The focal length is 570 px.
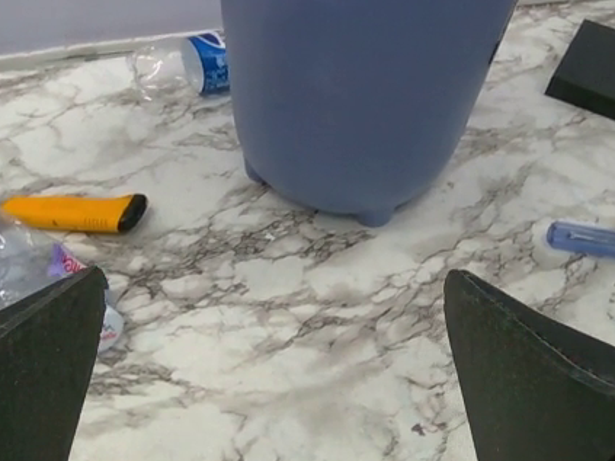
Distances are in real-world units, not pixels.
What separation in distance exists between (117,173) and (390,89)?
0.284 m

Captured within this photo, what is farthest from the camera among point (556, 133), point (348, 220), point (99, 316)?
point (556, 133)

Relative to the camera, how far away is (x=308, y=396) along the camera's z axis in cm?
40.4

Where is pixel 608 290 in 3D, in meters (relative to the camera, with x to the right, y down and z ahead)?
(0.252, 0.050, 0.479)

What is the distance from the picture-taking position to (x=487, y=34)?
0.370m

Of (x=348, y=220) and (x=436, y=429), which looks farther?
(x=348, y=220)

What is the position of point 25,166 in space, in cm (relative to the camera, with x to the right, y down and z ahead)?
(-26.6, -6.0, 53.0)

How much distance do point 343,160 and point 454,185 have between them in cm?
16.4

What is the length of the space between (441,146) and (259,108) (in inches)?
5.75

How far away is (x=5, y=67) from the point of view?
2.085 ft

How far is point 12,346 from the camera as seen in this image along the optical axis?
0.101 metres

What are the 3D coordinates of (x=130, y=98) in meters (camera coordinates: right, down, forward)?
(-0.191, -0.142, 0.605)

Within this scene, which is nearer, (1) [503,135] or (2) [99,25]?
(1) [503,135]

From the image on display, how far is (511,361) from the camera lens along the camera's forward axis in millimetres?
105

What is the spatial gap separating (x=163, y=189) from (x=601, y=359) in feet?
1.547

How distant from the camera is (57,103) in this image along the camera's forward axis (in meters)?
0.592

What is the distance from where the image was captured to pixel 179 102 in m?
0.604

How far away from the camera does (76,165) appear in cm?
53.5

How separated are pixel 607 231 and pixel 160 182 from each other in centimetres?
40.2

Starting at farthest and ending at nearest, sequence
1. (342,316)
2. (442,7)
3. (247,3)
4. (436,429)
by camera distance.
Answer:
(342,316), (436,429), (247,3), (442,7)

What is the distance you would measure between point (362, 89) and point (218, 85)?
271 mm

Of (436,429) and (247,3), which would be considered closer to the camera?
(247,3)

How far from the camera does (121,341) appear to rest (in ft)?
1.385
